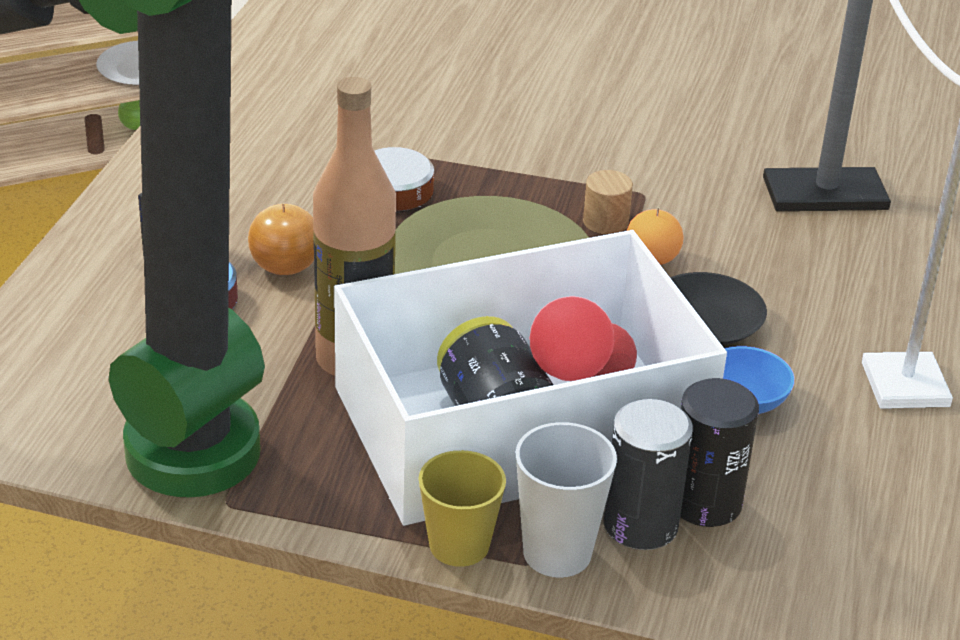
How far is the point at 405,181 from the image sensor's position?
1969mm

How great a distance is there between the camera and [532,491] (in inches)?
58.75

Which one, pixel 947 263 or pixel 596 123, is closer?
pixel 947 263

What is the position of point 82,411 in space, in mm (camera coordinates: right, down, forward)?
(-370, 85, 1702)

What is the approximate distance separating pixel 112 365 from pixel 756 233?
752mm

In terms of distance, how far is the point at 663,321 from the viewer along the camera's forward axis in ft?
5.644

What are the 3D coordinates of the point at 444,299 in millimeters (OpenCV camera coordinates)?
(-33, -19, 1720)

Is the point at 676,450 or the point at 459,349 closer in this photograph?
the point at 676,450

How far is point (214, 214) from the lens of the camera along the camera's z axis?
1.461m

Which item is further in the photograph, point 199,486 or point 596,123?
point 596,123

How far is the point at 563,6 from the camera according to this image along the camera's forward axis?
2.384 meters

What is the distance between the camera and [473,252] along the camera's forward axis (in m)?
1.922

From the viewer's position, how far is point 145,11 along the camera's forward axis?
1.318m

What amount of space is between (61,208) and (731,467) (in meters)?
2.259

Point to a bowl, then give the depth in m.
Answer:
(723, 304), 1.866 m

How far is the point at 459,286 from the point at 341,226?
137 millimetres

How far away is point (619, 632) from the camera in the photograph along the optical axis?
1.511 meters

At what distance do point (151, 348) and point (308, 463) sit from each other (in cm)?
19.2
